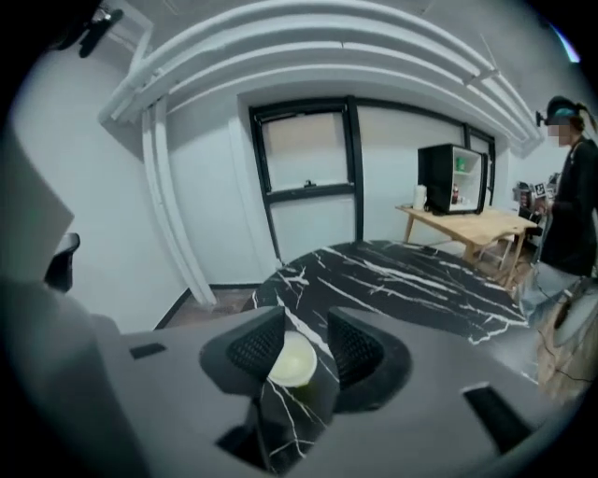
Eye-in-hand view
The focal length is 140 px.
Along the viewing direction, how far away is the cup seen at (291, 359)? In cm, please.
16.2 cm.
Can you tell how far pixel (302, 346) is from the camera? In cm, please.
17.0 cm.
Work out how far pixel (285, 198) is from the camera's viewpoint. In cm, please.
132.2 cm.
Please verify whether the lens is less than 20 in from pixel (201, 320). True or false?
False.
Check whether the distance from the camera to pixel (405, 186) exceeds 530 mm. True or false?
True.
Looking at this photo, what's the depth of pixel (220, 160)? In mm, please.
934 mm.
